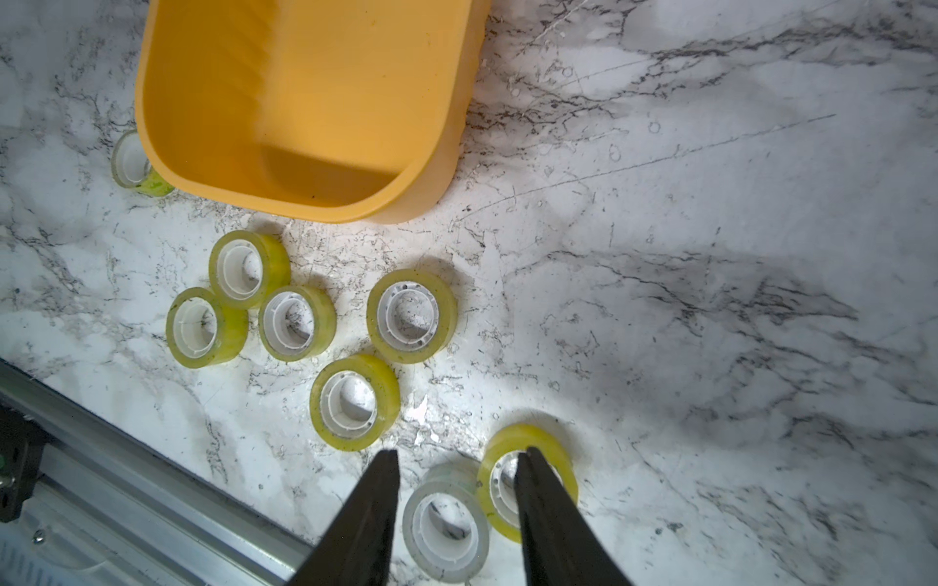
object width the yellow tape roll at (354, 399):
5cm
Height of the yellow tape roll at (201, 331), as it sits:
2cm
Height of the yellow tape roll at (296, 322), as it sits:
2cm
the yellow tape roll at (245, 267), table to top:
2cm
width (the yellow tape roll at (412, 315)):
5cm
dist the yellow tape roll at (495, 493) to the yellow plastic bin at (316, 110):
24cm
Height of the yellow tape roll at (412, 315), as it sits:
2cm
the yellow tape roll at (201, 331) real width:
5cm
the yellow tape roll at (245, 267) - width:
5cm
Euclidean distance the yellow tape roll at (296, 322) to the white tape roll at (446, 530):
15cm
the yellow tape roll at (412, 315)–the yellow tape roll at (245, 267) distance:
12cm
